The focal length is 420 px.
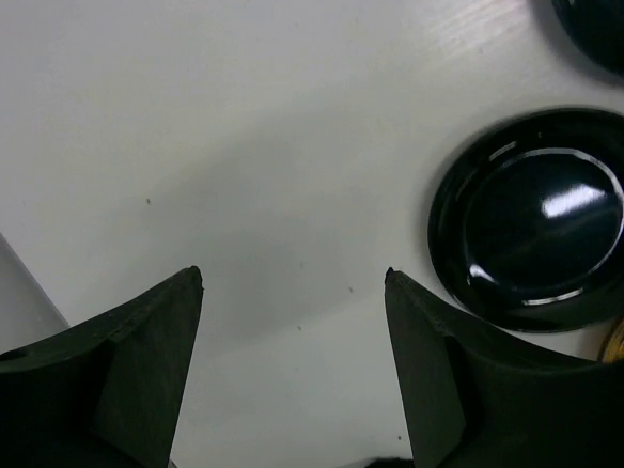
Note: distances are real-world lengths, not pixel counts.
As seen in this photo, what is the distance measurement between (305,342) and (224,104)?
0.192 m

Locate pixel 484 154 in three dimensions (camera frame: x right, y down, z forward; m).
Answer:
(0.107, -0.049, 0.257)

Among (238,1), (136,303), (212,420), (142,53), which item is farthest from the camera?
(212,420)

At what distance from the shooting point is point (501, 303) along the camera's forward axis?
29.0 centimetres

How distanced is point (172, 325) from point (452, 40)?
0.755ft

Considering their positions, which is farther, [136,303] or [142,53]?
[142,53]

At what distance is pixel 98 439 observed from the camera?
7.6 cm

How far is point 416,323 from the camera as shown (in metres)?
0.111

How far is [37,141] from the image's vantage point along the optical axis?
0.313m

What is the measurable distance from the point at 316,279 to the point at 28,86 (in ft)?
0.833

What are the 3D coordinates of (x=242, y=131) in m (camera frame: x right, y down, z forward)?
(-0.048, -0.070, 0.287)

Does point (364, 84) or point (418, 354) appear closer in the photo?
point (418, 354)

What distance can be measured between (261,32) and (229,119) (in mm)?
60

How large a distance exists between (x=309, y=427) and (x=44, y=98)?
338 millimetres

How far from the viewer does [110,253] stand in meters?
0.338

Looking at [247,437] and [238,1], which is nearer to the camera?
[238,1]

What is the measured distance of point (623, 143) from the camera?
243mm

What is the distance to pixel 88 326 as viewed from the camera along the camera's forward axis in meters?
0.092

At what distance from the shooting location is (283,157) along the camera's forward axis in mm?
289

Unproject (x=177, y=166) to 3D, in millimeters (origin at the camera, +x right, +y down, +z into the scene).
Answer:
(-98, -49, 303)

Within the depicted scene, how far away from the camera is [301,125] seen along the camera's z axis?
0.919 feet

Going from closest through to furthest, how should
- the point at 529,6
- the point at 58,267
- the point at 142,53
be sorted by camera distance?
the point at 529,6 < the point at 142,53 < the point at 58,267

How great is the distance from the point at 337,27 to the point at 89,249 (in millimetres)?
256
